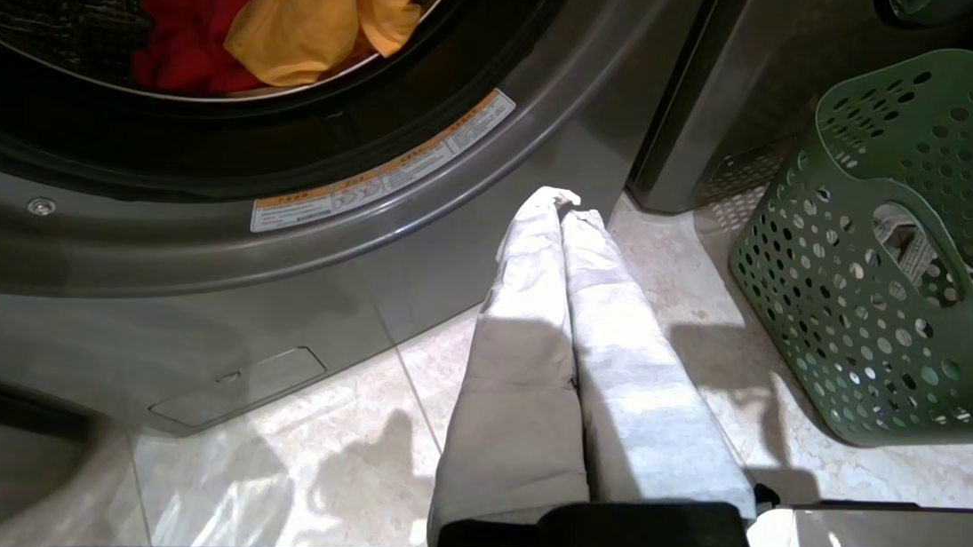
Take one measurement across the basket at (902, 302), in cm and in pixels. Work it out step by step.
True span ≈ 38.5 cm
Opposite edges: (902, 63), (902, 443)
Span in pixels = 443 - 63 = 380 px
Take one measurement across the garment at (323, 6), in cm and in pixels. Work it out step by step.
True span ≈ 12.7 cm
Opposite edges: (245, 6), (418, 6)
Span in pixels = 418 - 245 = 173 px
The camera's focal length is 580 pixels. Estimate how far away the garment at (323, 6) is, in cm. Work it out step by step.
Distance = focal length · true span / span in pixels = 580 · 12.7 / 173 = 42.6 cm
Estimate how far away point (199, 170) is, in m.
0.369
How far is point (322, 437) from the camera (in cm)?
67.2
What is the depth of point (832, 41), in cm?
55.2
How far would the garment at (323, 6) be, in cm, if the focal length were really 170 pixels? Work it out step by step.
Distance = focal length · true span / span in pixels = 170 · 12.7 / 173 = 12.5 cm
